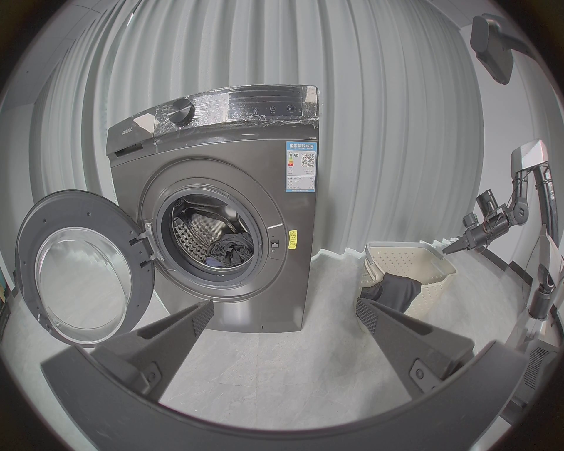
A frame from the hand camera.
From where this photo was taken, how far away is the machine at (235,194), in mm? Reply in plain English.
Relative to the camera, the machine at (235,194) sits at a depth of 351mm.
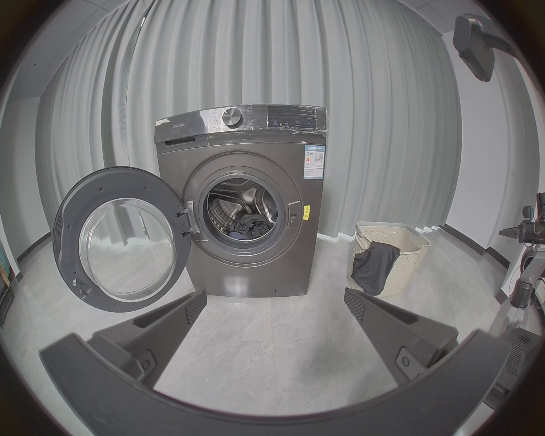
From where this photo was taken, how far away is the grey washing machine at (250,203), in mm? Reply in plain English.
Relative to the camera, the grey washing machine at (250,203) sits at a depth of 824mm.
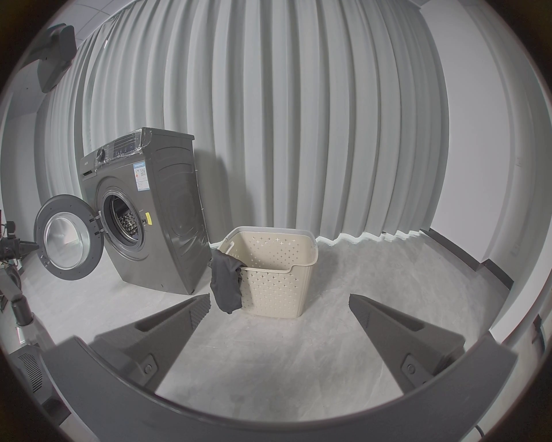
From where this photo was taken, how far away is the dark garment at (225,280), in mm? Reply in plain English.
Relative to the camera, the dark garment at (225,280) sits at a depth of 503mm.
